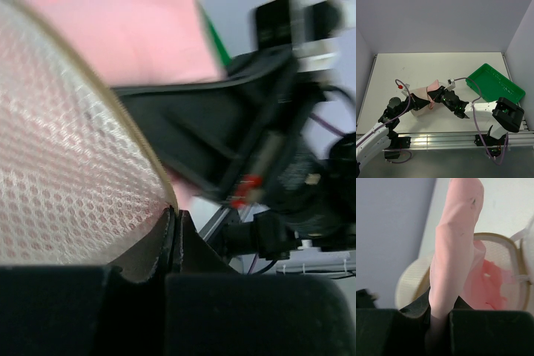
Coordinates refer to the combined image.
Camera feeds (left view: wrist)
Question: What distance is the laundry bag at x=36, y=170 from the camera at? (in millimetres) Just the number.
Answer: 124

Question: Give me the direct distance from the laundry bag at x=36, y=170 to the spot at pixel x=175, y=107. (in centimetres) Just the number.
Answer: 7.2

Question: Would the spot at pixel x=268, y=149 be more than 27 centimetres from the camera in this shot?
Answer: No

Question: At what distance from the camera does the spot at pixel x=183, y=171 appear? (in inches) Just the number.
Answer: 6.0

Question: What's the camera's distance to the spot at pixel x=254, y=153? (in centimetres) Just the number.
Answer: 15.9

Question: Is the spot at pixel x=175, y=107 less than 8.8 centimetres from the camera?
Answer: No

